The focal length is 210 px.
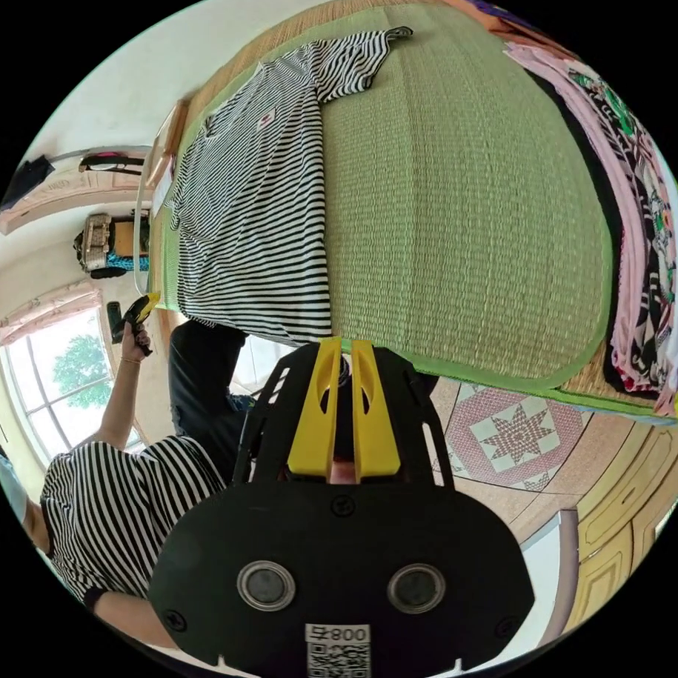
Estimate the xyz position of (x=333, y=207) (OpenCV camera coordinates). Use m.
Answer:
(-0.010, -0.195, 0.272)

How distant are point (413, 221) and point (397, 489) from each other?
0.258 meters

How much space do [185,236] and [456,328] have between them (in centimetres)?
78.1

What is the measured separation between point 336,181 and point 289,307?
0.217m

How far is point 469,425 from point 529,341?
3.370 feet

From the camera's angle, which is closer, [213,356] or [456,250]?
[456,250]

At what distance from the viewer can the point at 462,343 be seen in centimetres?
21.9

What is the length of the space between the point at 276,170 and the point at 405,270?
0.301 m

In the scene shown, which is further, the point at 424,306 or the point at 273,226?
the point at 273,226

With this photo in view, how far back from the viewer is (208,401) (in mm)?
581

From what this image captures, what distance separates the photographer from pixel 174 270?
64.5 cm

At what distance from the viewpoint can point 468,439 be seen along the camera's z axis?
93.6 centimetres

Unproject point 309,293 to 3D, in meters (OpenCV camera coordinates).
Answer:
(-0.047, -0.072, 0.322)

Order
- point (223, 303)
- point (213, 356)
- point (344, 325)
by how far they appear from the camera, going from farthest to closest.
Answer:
point (213, 356) → point (223, 303) → point (344, 325)

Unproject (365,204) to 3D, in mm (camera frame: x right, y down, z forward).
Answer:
(35, -181, 243)

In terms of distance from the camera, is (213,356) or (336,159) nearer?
(336,159)

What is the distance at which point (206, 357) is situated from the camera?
2.023 ft

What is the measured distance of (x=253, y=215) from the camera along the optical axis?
0.350 m

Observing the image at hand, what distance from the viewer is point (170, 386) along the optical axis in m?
0.582

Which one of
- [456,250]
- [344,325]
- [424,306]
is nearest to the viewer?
[456,250]

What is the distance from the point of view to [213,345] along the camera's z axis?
2.099ft

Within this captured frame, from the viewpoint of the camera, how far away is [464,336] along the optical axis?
214 mm

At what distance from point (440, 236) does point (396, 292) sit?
88mm
